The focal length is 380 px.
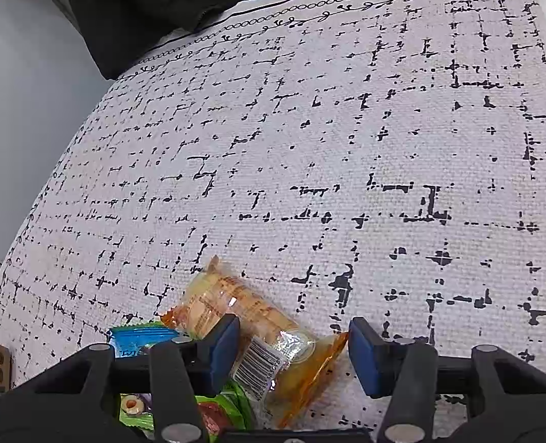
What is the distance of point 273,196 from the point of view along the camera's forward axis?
0.241m

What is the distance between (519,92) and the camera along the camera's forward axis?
0.611ft

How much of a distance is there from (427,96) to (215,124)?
184mm

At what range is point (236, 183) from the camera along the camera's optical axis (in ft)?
0.876

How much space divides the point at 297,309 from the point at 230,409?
70 mm

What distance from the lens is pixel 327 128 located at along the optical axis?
25.3cm

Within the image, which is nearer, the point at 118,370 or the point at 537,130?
the point at 118,370

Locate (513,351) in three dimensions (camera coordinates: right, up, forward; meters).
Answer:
(0.096, -0.052, 0.124)

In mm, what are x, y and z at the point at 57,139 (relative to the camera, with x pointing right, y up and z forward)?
(-875, 337, 1345)

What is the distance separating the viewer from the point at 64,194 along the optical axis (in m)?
0.447

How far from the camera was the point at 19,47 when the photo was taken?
3.702 ft

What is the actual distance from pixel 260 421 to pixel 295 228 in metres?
0.113

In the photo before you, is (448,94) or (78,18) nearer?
(448,94)

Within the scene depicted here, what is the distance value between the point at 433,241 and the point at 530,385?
0.108 m

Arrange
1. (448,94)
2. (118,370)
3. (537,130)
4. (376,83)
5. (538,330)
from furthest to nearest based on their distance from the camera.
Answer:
(376,83)
(448,94)
(537,130)
(538,330)
(118,370)

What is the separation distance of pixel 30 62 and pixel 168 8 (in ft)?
3.725

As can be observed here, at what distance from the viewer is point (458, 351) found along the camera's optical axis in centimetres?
13.5

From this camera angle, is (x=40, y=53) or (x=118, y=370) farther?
(x=40, y=53)

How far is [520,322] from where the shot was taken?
0.128m

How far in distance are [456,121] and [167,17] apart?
1.469ft

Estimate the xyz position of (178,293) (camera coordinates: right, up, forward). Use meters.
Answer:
(-0.062, -0.046, 0.240)

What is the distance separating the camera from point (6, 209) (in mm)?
1194

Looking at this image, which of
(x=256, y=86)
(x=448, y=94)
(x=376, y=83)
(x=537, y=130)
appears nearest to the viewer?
(x=537, y=130)
